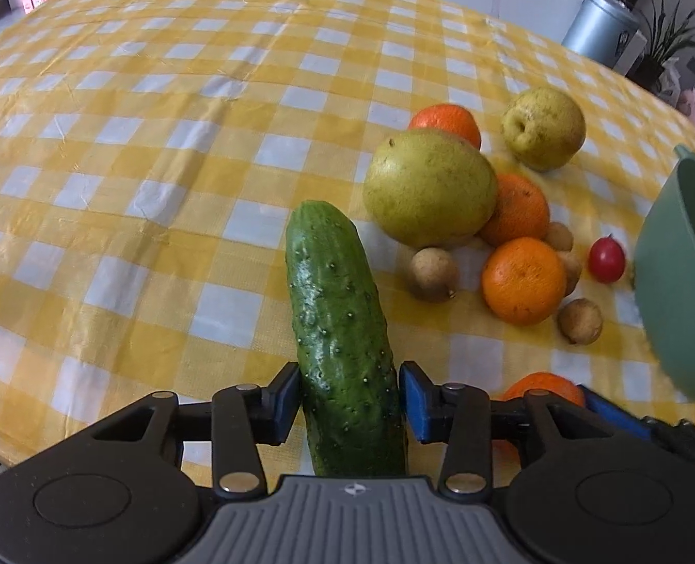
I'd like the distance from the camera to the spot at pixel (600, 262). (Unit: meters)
0.210
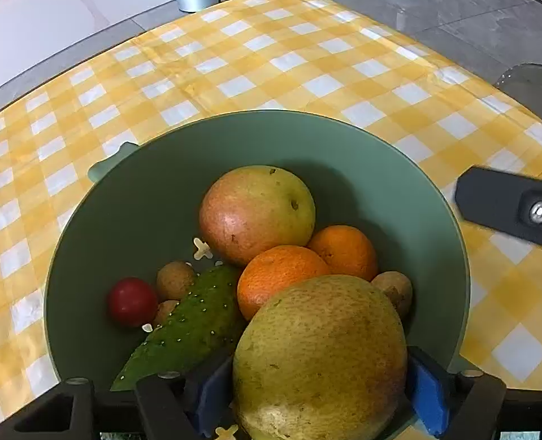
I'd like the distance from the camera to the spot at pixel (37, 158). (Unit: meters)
0.366
